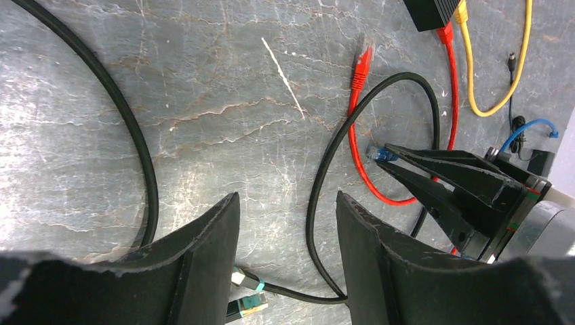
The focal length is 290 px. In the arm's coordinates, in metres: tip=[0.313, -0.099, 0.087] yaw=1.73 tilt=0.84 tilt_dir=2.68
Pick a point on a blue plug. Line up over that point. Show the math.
Blue plug: pixel (380, 153)
Where the gripper would land: (229, 168)
Offset right in the picture ~ 0.155 m
Offset up in the picture ~ -0.005 m, ignoring height (the point only appears above the landing spot because of the viewpoint)
Picture right, in the arm's axes = (cos(yaw), sin(yaw)) = (cos(1.73), sin(1.73)) = (-0.159, 0.987)
Picture up, in the arm's axes = (-sin(yaw), cos(yaw)) = (-0.987, -0.159)
Move = offset right * picture right + offset up * picture up = 0.155 * (-0.159, 0.987) + (-0.005) * (-0.987, -0.159) = (-0.020, 0.154) m
Target = tip + move = (0.313, -0.099) + (-0.020, 0.154) = (0.293, 0.055) m
Distance to move = sqrt((-0.020)**2 + 0.154**2) = 0.155 m
Already lined up (within 0.02 m)? 0.155 >= 0.02, so no
